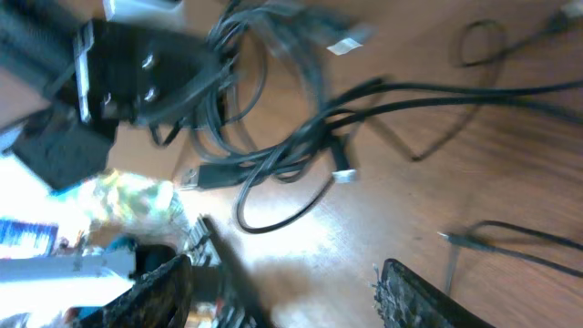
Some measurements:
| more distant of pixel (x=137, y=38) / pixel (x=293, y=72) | Pixel (x=293, y=72). |
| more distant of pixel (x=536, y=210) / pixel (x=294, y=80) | Pixel (x=294, y=80). |
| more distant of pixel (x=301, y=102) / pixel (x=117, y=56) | Pixel (x=301, y=102). |
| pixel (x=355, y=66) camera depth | 16.6 in. |
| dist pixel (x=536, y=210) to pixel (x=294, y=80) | 16.1 in. |
